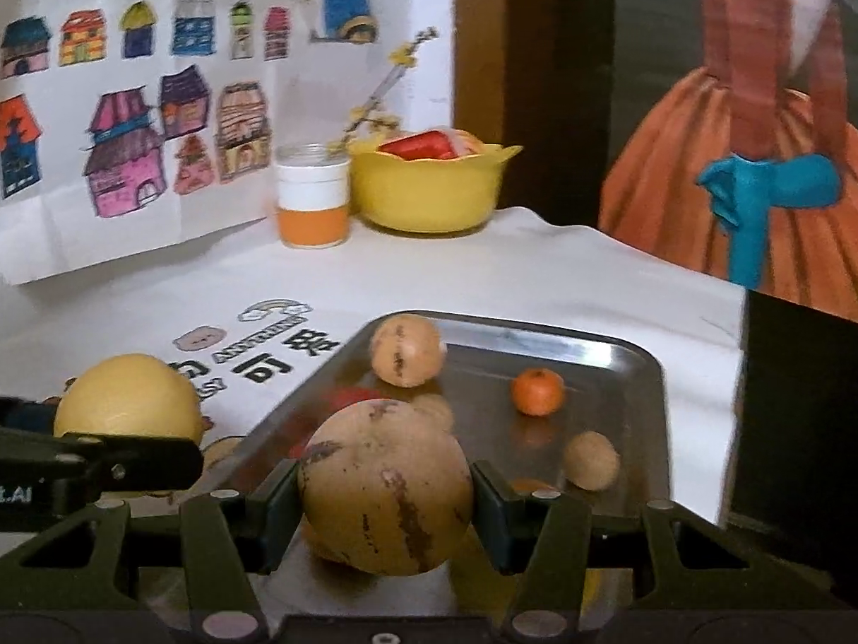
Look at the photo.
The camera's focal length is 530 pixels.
object width the tan streaked fruit at x=385, y=488 (metres):
0.041
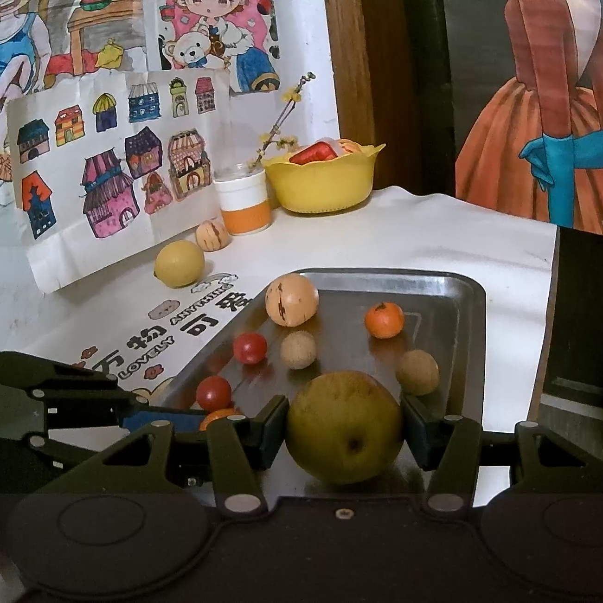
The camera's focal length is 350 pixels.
object width the speckled peach-coloured round fruit at x=291, y=299 (metres):
0.045
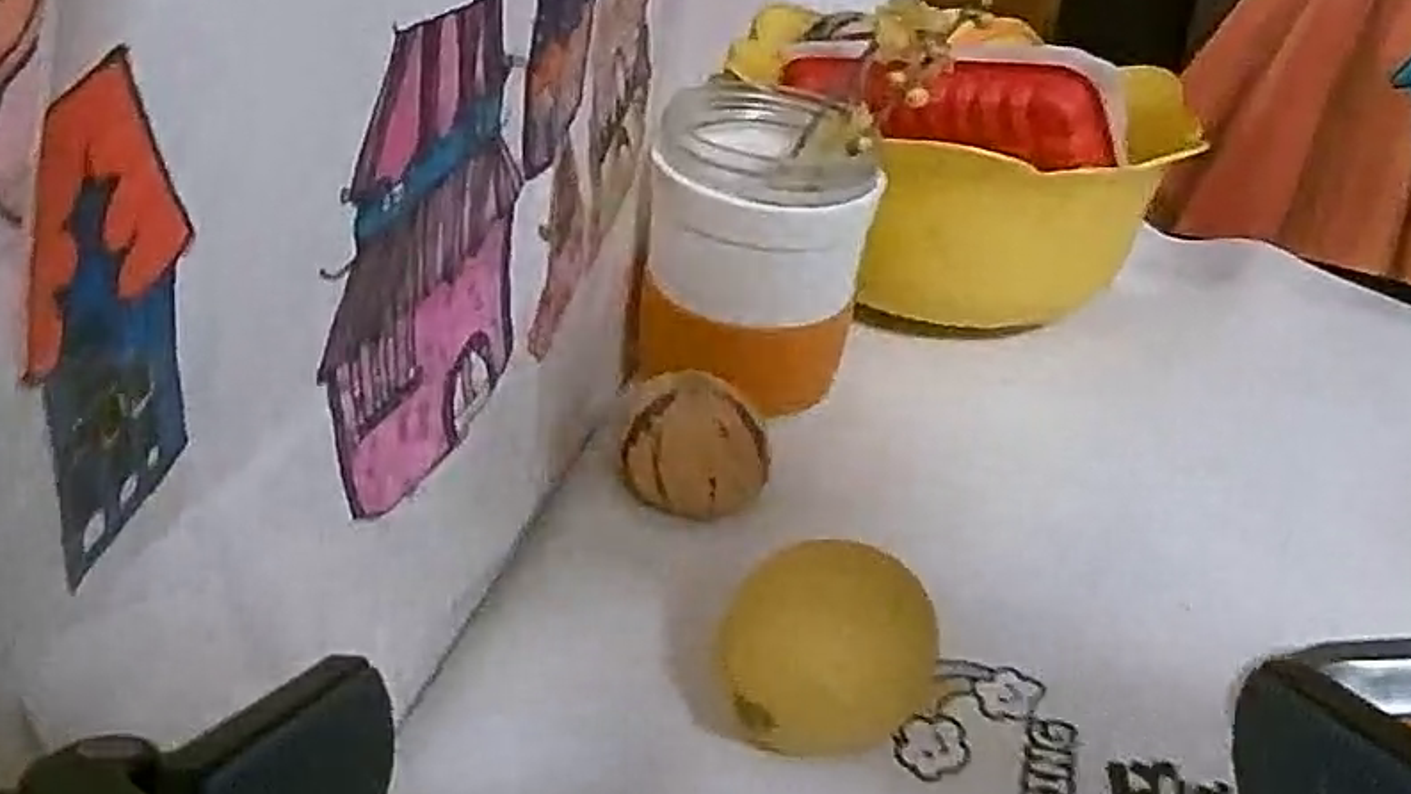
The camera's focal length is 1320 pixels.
object width the small round yellow fruit at x=830, y=643 (metres):
0.060
